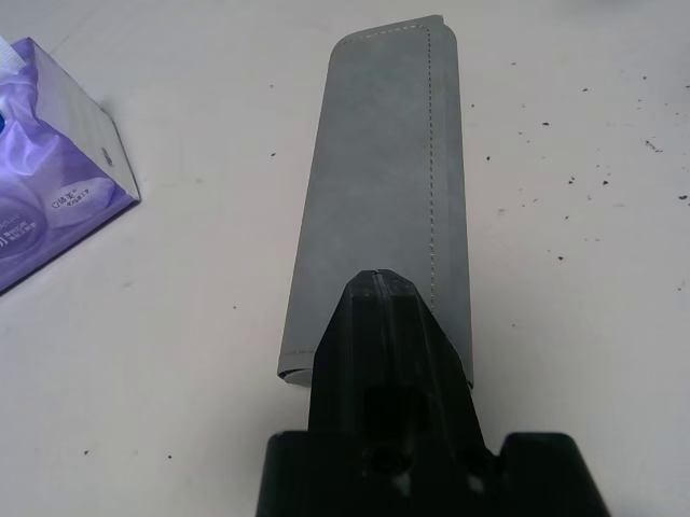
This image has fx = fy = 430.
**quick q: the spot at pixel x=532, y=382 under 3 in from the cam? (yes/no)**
No.

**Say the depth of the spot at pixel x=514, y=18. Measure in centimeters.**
About 20.2 cm.

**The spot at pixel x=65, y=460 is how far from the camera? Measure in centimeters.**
The camera is 16.1 cm from the spot at pixel x=65, y=460.

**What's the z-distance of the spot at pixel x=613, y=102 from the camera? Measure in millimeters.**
About 162 mm from the camera.

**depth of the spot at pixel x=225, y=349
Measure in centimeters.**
Maybe 16.3 cm.

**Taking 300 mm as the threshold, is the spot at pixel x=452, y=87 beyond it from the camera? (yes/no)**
No.

